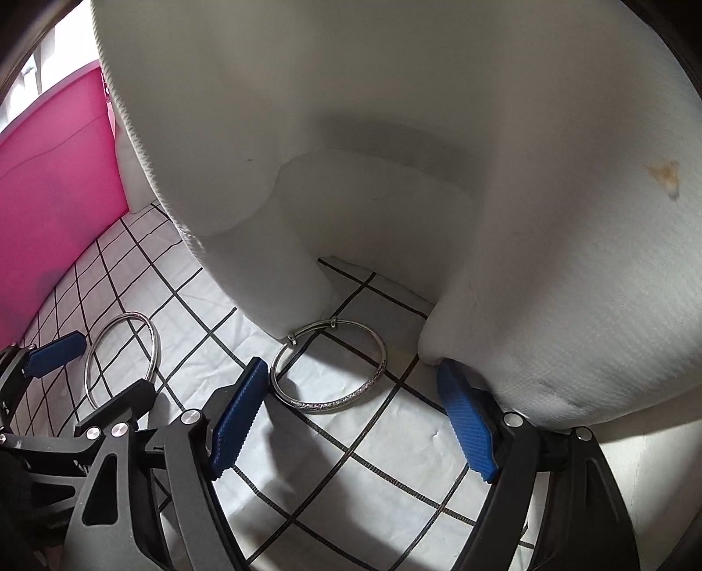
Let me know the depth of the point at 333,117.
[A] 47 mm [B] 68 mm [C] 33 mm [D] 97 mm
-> [D]
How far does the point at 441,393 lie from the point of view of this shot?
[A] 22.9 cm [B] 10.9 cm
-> [B]
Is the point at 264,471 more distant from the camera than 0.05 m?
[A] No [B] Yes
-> [B]
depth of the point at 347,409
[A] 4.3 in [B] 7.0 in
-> [A]
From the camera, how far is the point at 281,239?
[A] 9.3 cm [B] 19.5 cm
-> [A]
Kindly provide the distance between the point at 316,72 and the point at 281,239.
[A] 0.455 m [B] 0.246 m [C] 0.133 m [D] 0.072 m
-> [D]
